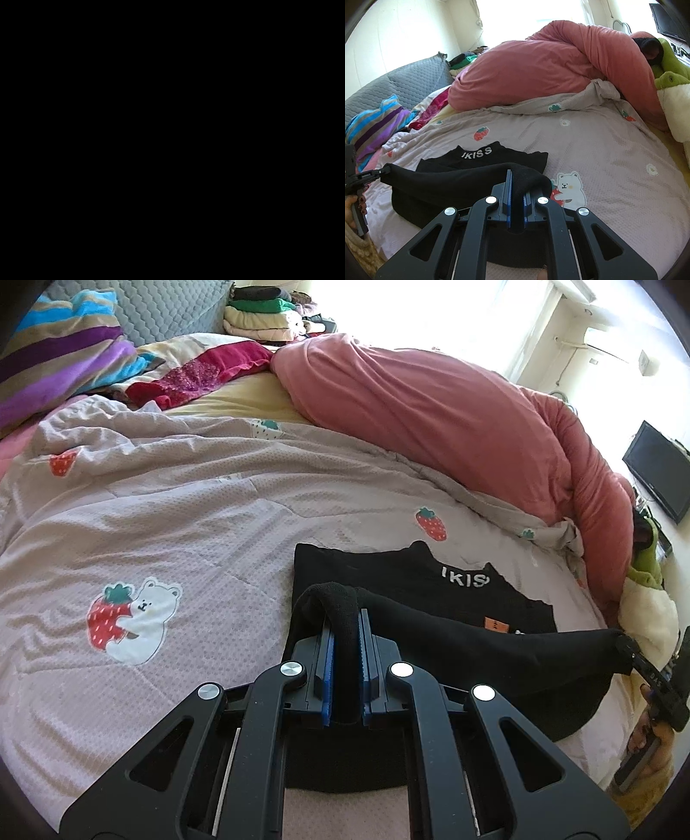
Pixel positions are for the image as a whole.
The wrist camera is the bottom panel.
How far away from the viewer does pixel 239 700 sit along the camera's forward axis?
6.8 centimetres

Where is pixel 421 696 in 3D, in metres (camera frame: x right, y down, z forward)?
(0.022, 0.040, 0.065)

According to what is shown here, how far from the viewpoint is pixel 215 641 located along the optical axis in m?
0.186

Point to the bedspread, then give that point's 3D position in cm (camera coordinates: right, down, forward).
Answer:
(171, 521), at (-18.5, -3.5, 24.1)

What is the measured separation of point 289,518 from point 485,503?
0.383 metres

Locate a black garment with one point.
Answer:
(415, 581)

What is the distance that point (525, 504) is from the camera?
480 mm

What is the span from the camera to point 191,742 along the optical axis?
4.4 cm

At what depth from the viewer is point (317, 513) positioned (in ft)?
1.085

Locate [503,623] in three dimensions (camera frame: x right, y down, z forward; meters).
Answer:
(0.209, 0.089, 0.295)

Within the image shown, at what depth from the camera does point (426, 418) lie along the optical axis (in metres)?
0.420

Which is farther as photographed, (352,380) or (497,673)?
(352,380)

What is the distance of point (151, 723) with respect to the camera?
121mm

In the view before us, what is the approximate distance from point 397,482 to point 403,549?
0.168 metres

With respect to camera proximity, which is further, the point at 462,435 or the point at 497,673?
the point at 462,435

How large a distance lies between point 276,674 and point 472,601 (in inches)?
11.92

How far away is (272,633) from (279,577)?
60 mm

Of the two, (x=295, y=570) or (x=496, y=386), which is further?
(x=496, y=386)

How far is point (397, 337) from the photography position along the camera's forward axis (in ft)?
6.411

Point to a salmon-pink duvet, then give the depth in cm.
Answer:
(431, 423), 42.1 cm
